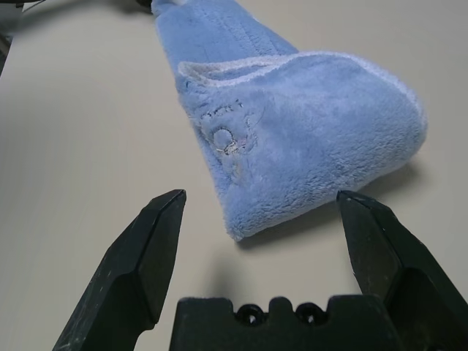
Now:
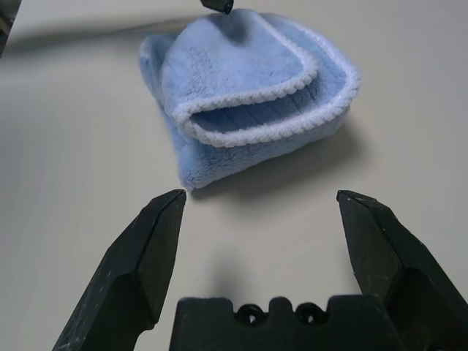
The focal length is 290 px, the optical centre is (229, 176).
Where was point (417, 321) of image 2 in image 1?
on the gripper
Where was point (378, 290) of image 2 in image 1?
on the gripper
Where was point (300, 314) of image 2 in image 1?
on the gripper
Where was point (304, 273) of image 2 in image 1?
hidden
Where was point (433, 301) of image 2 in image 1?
on the gripper
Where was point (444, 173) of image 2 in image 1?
out of view
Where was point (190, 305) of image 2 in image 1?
on the gripper
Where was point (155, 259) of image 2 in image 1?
on the gripper
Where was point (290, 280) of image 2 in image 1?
hidden
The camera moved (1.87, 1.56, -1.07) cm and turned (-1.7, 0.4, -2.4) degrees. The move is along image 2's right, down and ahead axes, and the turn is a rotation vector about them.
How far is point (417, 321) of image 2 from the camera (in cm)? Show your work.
Match in image 1: it moves with the camera, so can't triangulate
Depth by eye: about 7.3 cm
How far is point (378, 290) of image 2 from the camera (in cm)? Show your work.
Match in image 1: it moves with the camera, so can't triangulate
Depth by eye: about 8.4 cm
